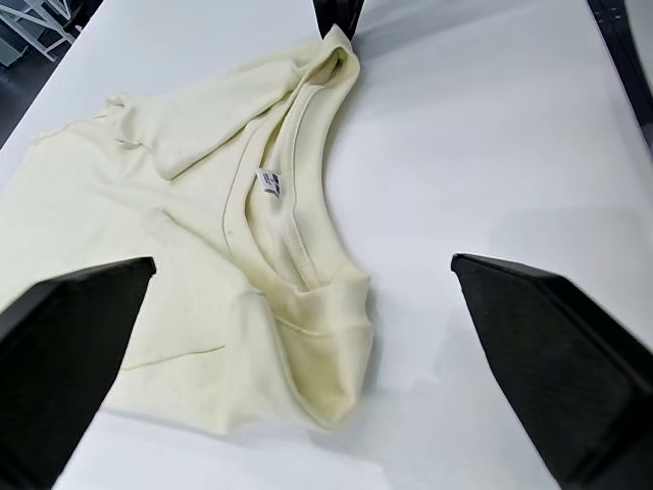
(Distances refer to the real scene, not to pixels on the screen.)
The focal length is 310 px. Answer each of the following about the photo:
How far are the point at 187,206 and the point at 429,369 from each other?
19.1cm

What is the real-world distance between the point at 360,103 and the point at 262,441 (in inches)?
7.74

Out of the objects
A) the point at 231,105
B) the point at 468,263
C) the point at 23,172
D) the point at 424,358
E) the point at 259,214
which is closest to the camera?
the point at 468,263

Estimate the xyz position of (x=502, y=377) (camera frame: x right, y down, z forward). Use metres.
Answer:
(0.044, 0.030, 0.077)

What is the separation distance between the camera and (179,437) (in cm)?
14.9

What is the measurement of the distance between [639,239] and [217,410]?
0.182 m

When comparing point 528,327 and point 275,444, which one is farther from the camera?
point 275,444

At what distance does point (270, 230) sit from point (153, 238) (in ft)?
0.340

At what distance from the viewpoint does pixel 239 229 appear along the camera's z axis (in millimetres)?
184

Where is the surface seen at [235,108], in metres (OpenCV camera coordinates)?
(-0.070, -0.117, 0.244)

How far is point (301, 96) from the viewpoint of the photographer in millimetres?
205

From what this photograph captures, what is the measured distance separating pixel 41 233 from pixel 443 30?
1.292ft

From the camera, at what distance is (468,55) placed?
180 mm

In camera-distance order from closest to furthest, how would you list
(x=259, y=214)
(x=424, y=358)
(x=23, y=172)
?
(x=424, y=358)
(x=259, y=214)
(x=23, y=172)

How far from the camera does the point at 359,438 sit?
4.60 inches

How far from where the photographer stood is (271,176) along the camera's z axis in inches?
7.49

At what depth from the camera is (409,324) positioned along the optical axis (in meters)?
0.128

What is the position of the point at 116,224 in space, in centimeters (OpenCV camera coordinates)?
(-17.2, -2.8, 25.7)

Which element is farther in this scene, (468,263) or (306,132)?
(306,132)

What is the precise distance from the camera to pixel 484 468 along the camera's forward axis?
99mm

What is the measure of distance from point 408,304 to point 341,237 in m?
0.051

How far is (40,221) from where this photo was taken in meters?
0.319

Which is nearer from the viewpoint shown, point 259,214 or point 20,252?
point 259,214
